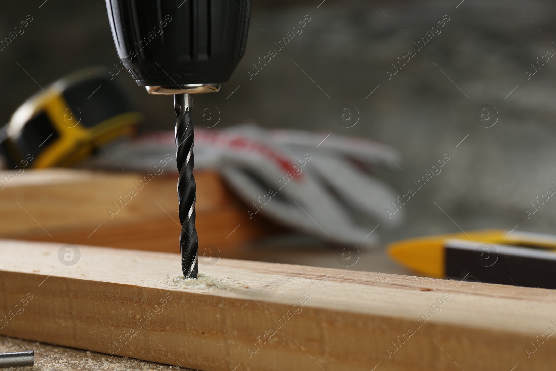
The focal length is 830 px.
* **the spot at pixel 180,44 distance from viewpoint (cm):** 22.6
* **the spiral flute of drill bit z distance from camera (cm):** 24.6
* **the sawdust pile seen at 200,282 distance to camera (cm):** 23.9
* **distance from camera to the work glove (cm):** 54.8
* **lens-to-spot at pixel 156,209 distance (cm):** 51.1
